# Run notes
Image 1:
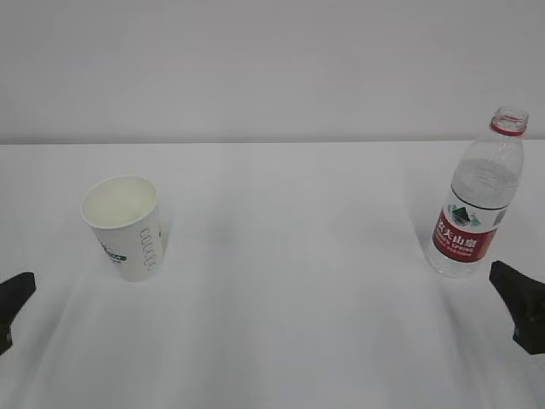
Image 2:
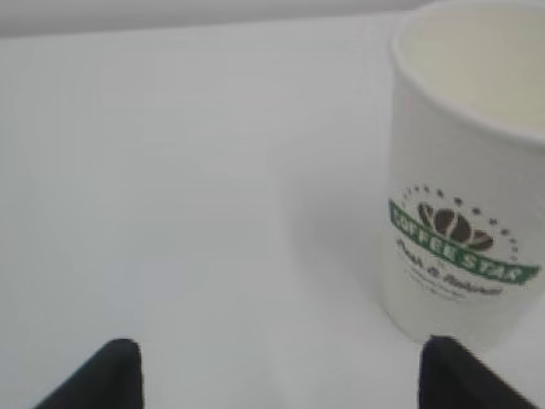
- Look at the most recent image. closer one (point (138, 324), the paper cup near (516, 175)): The paper cup near (516, 175)
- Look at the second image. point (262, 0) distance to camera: 470 millimetres
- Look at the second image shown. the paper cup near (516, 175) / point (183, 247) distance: 157 millimetres
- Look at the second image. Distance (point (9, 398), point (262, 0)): 336 millimetres
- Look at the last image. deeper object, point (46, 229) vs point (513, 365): Point (46, 229)
